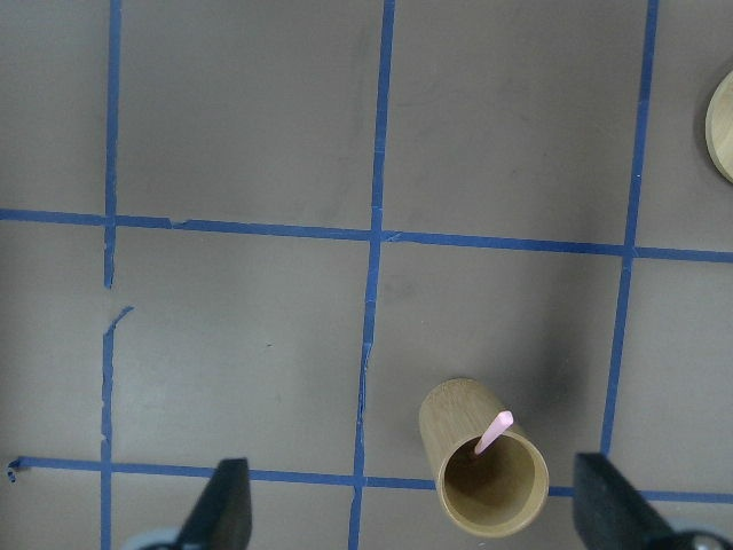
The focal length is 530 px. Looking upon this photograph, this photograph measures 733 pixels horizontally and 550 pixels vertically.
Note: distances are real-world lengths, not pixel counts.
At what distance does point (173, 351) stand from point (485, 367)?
11.53 inches

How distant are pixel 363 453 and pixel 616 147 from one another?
0.37 metres

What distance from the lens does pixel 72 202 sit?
1.589 feet

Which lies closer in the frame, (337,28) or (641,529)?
(641,529)

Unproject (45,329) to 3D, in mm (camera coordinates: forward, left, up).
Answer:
(497, 303, -51)

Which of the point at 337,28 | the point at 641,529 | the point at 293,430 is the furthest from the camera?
the point at 293,430

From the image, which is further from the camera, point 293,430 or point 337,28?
point 293,430

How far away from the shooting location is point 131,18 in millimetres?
468

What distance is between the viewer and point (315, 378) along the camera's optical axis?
50.2 centimetres

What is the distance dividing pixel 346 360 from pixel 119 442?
0.23 m

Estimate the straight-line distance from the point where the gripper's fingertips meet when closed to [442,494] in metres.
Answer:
0.25

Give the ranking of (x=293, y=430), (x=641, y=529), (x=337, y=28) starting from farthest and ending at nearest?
(x=293, y=430)
(x=337, y=28)
(x=641, y=529)

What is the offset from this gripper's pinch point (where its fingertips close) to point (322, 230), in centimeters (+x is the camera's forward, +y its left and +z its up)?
(32.8, 5.4, 9.8)

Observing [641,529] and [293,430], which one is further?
[293,430]

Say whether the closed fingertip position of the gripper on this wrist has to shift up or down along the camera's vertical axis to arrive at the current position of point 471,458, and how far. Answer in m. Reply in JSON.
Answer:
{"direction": "down", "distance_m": 0.109}

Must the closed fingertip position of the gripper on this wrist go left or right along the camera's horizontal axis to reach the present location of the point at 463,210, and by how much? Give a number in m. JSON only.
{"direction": "right", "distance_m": 0.074}

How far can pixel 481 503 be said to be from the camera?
0.42 metres

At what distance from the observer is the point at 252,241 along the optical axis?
1.603 feet

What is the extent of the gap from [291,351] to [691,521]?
42.5cm

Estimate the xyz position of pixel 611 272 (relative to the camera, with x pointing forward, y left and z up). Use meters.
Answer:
(0.493, -0.224, 0.003)

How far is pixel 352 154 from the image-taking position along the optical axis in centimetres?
48.1

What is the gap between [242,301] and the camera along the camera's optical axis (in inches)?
19.47

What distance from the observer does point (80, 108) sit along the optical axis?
0.48m

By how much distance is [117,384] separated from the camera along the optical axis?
50.3 cm

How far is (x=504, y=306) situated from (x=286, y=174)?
23.4 centimetres

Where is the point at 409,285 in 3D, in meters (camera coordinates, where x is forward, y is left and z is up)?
(0.493, -0.038, -0.010)

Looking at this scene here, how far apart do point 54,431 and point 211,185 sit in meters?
0.28
